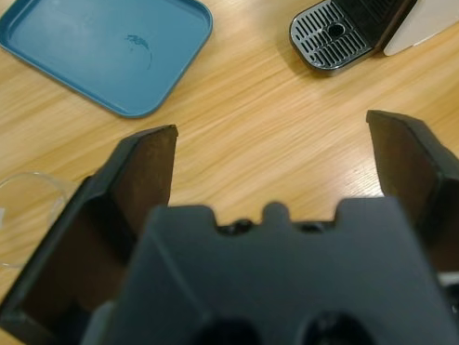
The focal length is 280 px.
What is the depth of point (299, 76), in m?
0.332
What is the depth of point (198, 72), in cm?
33.1
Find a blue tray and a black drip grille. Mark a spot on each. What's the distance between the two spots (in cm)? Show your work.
Blue tray: pixel (111, 32), depth ≈ 34.1 cm
Black drip grille: pixel (329, 41), depth ≈ 31.9 cm
Offset across the image ≈ 26.5 cm
Depth offset = 34.1 - 31.9 = 2.2 cm
Total distance = sqrt(offset across the image^2 + depth offset^2) = sqrt(26.5^2 + 2.2^2) = 26.6 cm
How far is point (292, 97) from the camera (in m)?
0.325
